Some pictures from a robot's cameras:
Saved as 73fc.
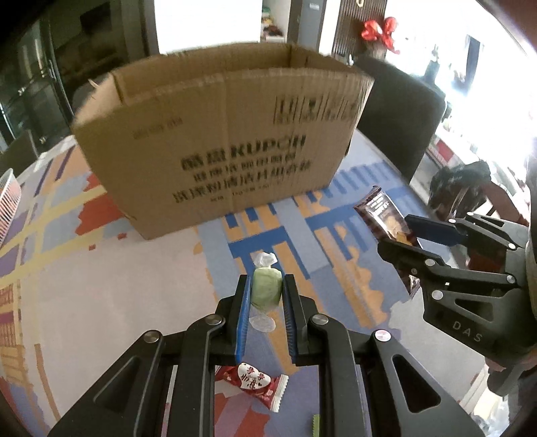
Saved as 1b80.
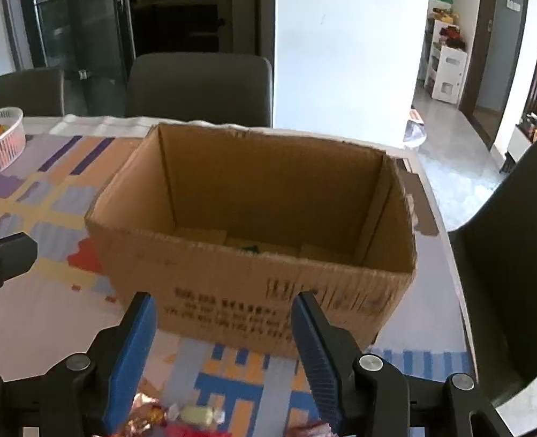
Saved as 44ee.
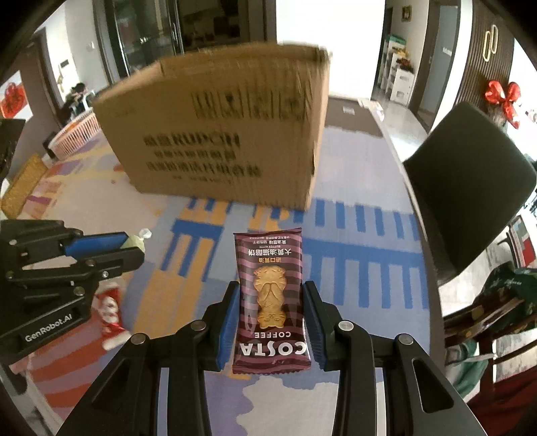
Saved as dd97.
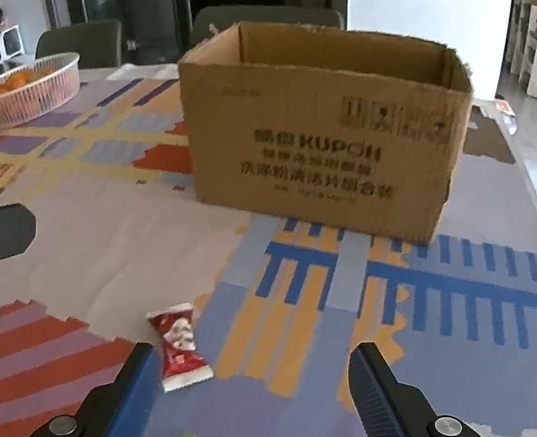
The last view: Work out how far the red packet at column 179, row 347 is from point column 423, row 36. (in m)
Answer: They're about 1.383 meters apart.
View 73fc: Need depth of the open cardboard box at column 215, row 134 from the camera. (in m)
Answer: The camera is 0.126 meters from the open cardboard box at column 215, row 134.
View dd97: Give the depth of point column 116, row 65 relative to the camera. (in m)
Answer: Point column 116, row 65 sits about 0.871 meters away.
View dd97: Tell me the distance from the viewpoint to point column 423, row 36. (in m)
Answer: Estimated at 1.219 meters.
